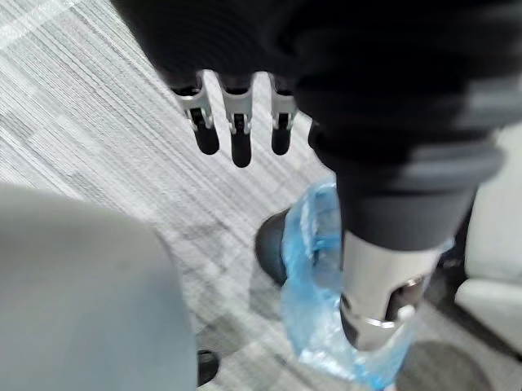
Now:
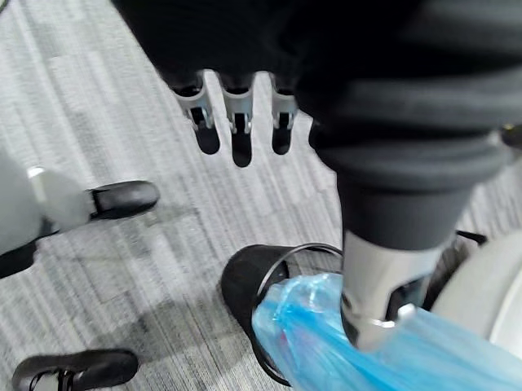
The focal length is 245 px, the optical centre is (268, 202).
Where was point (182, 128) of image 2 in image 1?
[166, 147]
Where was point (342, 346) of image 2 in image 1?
hidden
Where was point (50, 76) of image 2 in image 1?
[35, 154]
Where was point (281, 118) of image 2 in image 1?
on the gripper
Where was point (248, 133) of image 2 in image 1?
on the gripper
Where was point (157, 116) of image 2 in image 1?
[139, 146]
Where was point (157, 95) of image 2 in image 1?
[130, 128]
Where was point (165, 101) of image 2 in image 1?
[140, 130]
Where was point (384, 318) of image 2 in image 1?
on the gripper
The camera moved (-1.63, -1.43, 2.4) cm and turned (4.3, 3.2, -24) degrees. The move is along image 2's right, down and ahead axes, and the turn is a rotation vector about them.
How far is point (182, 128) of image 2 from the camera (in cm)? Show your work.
Match in image 1: (166, 147)
Lens distortion: small
Corrected for the turn = (166, 147) rotated by (-4.3, -3.2, 24) degrees = (180, 125)
Shift in y = 125 - 128 = -3 px, too small to triangulate
Depth ≈ 55.1 cm
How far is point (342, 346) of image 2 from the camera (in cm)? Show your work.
Match in image 1: hidden, so can't triangulate
Depth ≈ 22.7 cm
